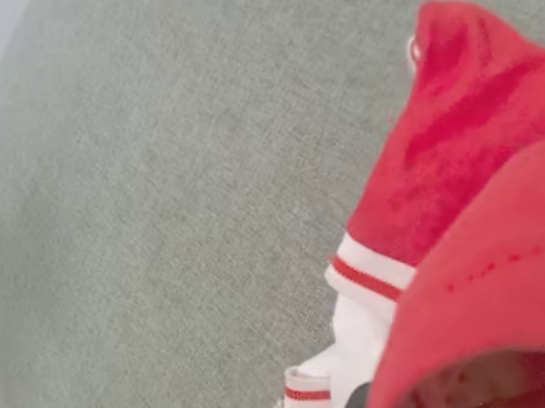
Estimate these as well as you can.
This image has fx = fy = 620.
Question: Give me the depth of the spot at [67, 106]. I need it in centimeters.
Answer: Approximately 38 centimeters.

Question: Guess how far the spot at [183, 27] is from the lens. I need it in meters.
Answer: 0.33 meters, roughly.

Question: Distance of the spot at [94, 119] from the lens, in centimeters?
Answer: Close to 36 centimeters.

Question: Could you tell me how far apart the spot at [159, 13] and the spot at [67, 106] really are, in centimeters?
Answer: Close to 8 centimeters.

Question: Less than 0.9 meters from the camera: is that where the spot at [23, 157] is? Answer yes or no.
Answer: yes

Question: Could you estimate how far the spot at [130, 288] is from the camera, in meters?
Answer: 0.30 meters from the camera.

